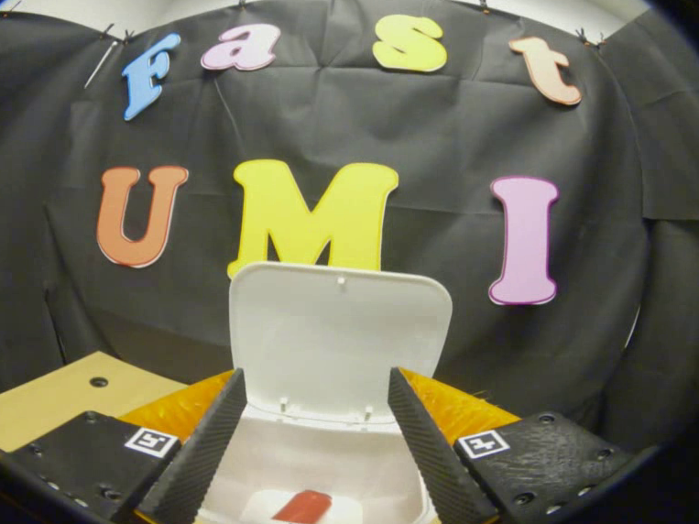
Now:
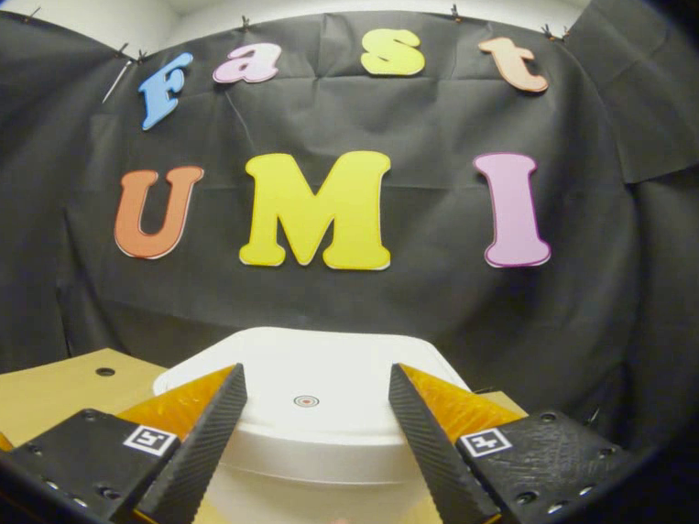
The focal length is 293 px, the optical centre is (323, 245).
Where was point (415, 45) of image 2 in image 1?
[437, 36]
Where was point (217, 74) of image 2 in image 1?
[206, 59]
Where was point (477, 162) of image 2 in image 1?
[495, 186]
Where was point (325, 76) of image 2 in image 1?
[329, 66]
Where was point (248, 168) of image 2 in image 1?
[237, 174]
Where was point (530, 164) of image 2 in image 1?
[552, 192]
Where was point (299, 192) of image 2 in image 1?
[293, 207]
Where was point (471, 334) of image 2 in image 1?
[462, 365]
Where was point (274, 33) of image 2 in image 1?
[273, 12]
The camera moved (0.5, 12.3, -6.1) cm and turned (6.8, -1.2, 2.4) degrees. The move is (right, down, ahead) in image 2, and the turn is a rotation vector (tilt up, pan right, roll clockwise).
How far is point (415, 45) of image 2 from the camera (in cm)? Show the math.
Match in image 1: (437, 36)
Lens distortion: too large to triangulate
Estimated depth ~ 65.9 cm
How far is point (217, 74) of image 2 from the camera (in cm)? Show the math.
Match in image 1: (206, 59)
Lens distortion: too large to triangulate
Estimated depth ~ 77.5 cm
